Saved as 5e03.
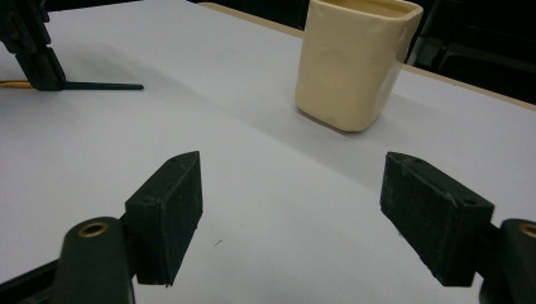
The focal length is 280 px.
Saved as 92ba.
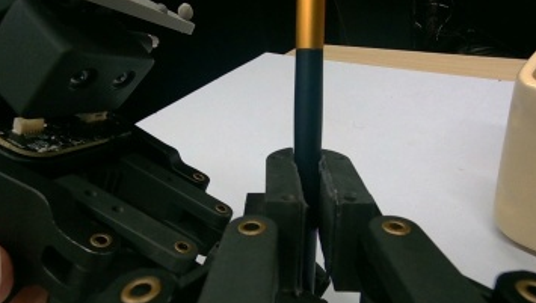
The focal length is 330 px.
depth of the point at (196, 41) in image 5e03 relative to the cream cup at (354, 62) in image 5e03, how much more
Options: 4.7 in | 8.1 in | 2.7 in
8.1 in

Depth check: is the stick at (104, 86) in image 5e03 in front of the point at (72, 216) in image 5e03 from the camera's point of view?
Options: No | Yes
No

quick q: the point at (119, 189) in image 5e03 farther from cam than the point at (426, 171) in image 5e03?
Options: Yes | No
Yes

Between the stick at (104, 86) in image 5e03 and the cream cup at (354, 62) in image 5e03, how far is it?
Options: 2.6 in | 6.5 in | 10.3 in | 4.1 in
10.3 in

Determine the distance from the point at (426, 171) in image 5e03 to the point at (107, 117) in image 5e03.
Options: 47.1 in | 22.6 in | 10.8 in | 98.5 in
10.8 in

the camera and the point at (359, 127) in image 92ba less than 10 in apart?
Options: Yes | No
No

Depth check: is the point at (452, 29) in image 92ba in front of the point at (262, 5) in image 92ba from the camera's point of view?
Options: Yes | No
No

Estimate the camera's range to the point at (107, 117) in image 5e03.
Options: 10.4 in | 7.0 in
10.4 in

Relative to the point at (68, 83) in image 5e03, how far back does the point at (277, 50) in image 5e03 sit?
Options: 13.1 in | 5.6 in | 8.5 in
5.6 in

